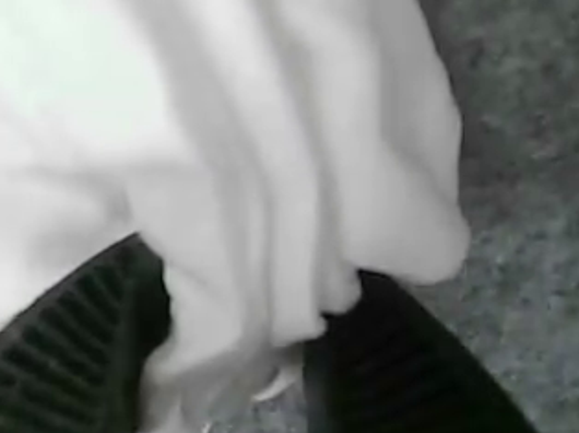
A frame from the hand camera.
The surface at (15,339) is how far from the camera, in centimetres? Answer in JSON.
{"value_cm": 10}
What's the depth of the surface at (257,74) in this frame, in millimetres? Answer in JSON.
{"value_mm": 94}
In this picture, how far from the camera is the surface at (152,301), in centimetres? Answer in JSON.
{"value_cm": 11}
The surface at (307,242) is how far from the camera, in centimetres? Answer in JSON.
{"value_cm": 11}
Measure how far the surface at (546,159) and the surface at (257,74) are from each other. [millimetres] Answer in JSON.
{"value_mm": 40}
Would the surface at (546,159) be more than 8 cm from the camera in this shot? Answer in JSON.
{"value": true}
